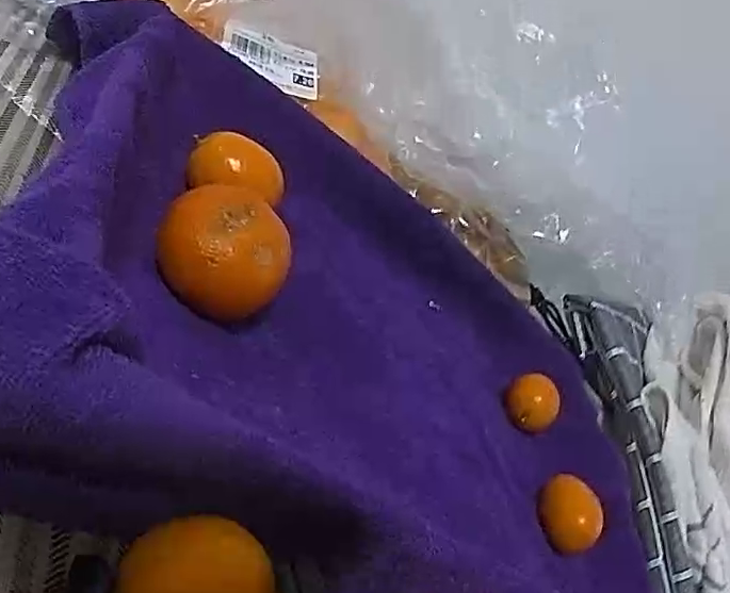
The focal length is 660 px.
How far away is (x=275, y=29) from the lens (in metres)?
0.343

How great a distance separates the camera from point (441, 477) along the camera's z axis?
250 millimetres

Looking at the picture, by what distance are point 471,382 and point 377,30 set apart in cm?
21.7

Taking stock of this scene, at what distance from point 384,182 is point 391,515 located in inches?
8.19

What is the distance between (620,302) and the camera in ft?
1.713

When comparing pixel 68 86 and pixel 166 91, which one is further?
pixel 166 91

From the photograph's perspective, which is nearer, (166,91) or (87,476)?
(87,476)

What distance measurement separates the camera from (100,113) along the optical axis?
0.545ft

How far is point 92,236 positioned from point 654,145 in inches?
22.03

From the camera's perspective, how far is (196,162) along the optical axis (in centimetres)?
22.3

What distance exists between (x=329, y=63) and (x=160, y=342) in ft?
0.816

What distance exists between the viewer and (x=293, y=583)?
4.09 inches

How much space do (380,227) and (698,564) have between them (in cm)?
34.5

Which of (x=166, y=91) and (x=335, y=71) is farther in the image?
(x=335, y=71)

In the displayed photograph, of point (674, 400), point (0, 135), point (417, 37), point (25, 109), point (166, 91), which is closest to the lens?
point (0, 135)

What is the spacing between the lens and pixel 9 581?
10.0cm

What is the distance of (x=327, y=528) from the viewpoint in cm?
13.6

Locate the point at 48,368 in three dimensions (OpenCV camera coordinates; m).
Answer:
(-0.049, 0.011, 0.093)

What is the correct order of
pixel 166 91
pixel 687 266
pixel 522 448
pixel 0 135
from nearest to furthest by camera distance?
1. pixel 0 135
2. pixel 166 91
3. pixel 522 448
4. pixel 687 266

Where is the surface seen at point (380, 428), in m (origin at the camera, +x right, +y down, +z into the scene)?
(0.006, 0.047, 0.234)

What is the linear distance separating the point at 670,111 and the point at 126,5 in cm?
48.3

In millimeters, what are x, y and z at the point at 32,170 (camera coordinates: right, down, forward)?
(-99, -42, 181)

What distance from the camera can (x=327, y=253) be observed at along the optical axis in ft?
0.947
